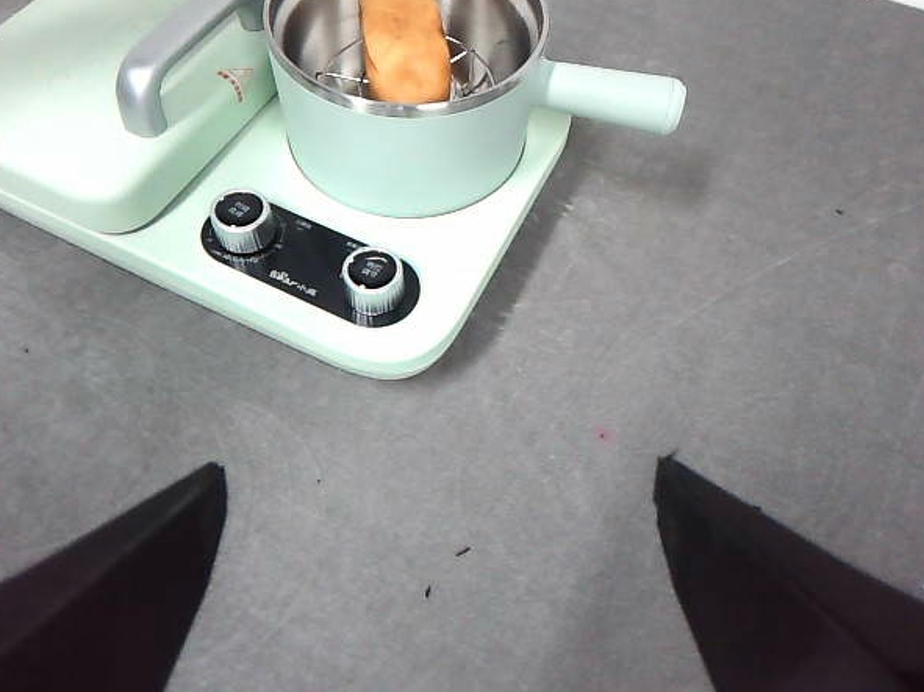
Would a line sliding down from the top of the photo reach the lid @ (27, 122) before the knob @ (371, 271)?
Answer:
yes
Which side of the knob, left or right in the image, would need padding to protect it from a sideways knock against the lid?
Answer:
left
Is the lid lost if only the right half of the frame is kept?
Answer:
yes
